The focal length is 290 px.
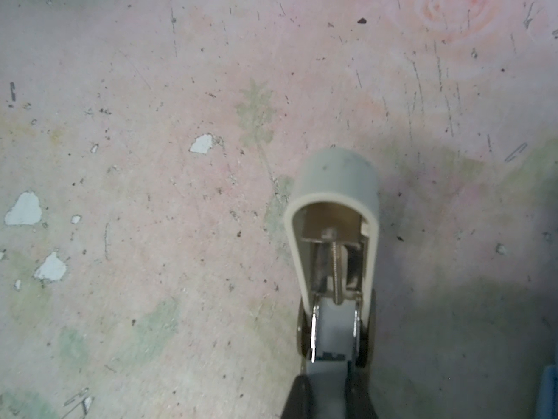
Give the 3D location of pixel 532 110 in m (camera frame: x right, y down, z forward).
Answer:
(0.115, -0.042, 0.116)

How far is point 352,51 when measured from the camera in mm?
145

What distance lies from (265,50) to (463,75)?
100 millimetres

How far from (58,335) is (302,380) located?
0.423ft

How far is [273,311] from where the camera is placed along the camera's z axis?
0.127m

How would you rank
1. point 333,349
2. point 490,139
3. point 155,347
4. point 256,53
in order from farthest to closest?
point 256,53, point 155,347, point 490,139, point 333,349

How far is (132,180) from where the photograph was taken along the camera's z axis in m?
0.161

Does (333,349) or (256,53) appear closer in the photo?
(333,349)

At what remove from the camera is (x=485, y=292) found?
0.106 m

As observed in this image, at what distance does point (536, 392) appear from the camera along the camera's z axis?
3.68 inches

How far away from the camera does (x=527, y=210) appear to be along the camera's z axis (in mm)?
108

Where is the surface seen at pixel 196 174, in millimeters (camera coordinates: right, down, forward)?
(-39, -16, 152)

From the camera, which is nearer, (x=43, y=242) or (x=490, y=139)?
(x=490, y=139)

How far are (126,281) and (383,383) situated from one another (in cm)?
12.6

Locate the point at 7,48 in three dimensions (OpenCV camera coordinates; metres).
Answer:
(-0.156, -0.088, 0.203)

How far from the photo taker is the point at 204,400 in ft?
0.417

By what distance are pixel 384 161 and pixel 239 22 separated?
0.108 metres

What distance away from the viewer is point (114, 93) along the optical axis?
0.578 ft

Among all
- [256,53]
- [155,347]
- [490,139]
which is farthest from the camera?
[256,53]

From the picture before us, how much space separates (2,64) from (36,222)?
0.097 metres

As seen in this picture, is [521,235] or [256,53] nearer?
[521,235]

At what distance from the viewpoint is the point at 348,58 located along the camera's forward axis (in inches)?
5.71

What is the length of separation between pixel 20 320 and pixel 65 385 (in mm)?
39
